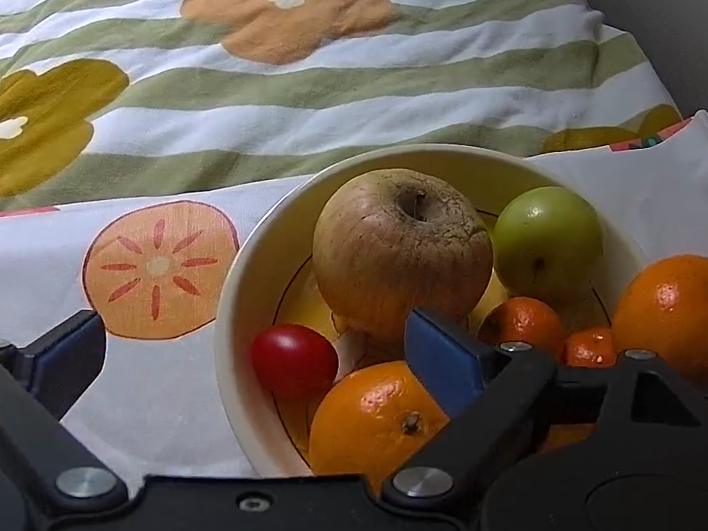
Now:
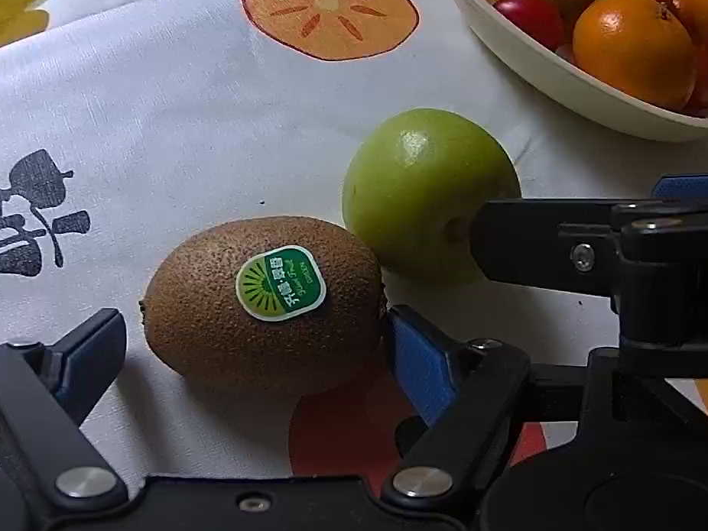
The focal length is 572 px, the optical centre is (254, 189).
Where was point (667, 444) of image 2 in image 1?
on the gripper
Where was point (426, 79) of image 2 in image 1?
[180, 380]
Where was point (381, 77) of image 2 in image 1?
[141, 366]
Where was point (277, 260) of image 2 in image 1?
out of view
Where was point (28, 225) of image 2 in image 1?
out of view
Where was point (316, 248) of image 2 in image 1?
out of view
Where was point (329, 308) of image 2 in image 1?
out of view
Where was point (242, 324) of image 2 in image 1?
out of view
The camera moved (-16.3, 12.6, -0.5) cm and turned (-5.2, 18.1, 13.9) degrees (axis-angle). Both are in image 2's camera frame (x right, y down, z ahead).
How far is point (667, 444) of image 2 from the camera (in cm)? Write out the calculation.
Same point in image 1: it moves with the camera, so can't triangulate
Depth ≈ 5.9 cm
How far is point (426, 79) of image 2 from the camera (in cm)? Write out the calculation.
Same point in image 1: (180, 380)
Lens distortion: too large to triangulate
Depth ≈ 23.6 cm
